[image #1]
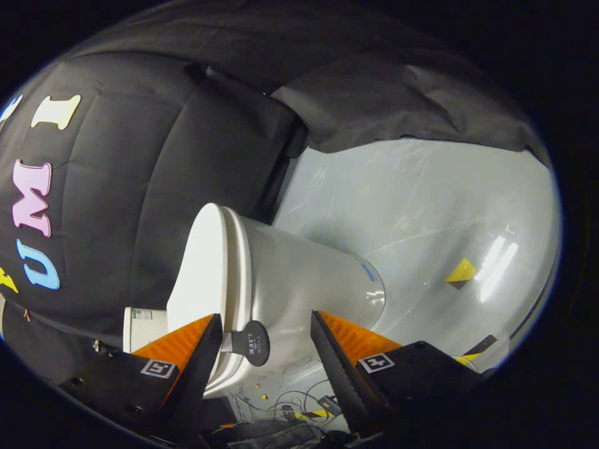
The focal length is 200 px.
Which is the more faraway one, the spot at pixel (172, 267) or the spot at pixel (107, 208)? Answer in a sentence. When the spot at pixel (172, 267) and the spot at pixel (107, 208) are compared by camera distance, the farther is the spot at pixel (172, 267).
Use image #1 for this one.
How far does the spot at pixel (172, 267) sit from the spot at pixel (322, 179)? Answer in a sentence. The distance from the spot at pixel (322, 179) to the spot at pixel (172, 267) is 744 mm.
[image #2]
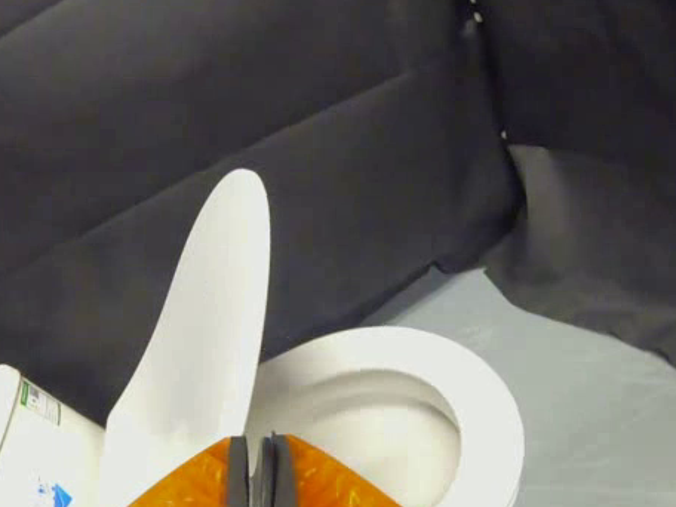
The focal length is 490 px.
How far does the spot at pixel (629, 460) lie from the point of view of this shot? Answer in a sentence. In camera coordinates, the spot at pixel (629, 460) has a depth of 606 mm.
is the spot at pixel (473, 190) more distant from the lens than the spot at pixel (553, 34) Yes
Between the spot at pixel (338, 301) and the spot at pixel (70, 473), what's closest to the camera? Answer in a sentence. Comparing the spot at pixel (338, 301) and the spot at pixel (70, 473), the smaller distance from the camera belongs to the spot at pixel (70, 473).
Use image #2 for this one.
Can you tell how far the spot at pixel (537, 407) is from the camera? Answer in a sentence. The distance from the camera to the spot at pixel (537, 407) is 763 mm.
